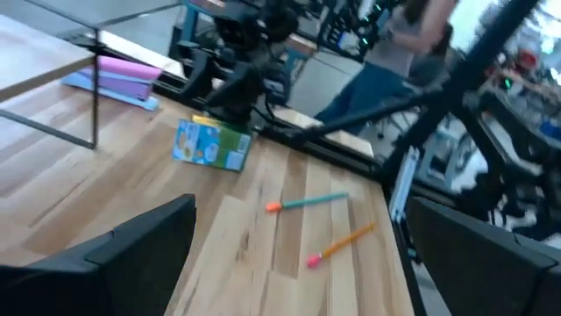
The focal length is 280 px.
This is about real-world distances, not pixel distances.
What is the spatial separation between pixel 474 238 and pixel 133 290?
8.8 cm

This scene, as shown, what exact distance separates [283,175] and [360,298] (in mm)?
247

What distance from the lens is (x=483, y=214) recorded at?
0.66m

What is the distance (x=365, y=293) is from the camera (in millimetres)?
404

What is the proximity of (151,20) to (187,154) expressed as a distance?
3.52 m

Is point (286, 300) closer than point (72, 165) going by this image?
Yes

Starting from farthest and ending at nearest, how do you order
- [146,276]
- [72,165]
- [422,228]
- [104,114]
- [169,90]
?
[169,90] → [104,114] → [72,165] → [422,228] → [146,276]

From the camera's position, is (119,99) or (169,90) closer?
(119,99)

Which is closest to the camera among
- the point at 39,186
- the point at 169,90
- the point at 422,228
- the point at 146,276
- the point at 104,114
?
the point at 146,276

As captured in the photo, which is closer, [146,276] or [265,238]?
[146,276]

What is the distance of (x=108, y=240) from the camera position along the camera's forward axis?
68 millimetres

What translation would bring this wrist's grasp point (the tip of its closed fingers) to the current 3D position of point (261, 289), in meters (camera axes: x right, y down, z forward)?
(-0.036, 0.141, 0.243)

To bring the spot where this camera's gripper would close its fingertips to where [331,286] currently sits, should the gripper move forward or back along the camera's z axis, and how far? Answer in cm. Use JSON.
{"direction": "forward", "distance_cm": 28.4}

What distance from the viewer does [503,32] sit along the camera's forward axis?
0.45 meters

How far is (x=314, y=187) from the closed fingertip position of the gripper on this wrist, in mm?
449

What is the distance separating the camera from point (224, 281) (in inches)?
13.50

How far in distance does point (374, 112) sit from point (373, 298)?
13.15 inches

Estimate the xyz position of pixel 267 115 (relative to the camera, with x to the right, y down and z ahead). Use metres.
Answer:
(-0.033, -0.102, 0.647)

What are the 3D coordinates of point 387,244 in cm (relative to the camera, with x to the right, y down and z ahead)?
(18.8, 14.9, 50.5)

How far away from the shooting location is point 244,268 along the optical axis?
1.202ft

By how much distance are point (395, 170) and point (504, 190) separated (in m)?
0.24

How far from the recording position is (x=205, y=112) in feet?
1.93

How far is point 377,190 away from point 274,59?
372 millimetres

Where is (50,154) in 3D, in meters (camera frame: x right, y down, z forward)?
(-0.320, -0.008, 0.387)

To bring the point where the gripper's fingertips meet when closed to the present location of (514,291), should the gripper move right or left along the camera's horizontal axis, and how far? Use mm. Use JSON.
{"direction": "right", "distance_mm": 44}

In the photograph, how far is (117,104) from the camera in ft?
1.73

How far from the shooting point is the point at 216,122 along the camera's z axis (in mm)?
465
